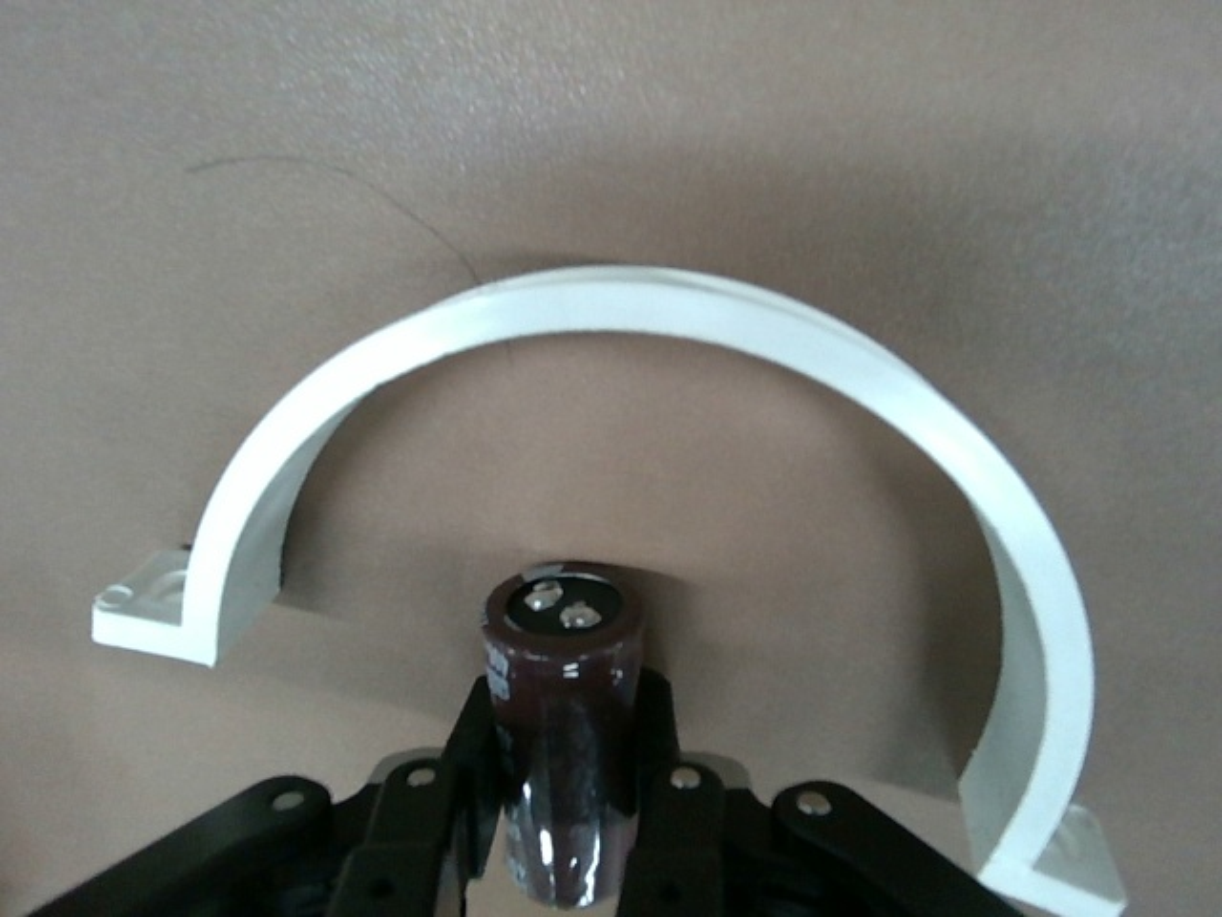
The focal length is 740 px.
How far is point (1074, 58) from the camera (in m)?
0.11
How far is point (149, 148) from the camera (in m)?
0.13
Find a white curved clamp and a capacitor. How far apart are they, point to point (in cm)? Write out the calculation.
White curved clamp: at (632, 318), depth ~ 10.4 cm
Capacitor: at (562, 661), depth ~ 12.4 cm
Gap across the image ~ 5.5 cm
Depth gap = 12.4 - 10.4 = 2.0 cm
Distance = sqrt(gap across the image**2 + depth gap**2) = sqrt(5.5**2 + 2.0**2) = 5.9 cm
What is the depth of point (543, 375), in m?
0.13
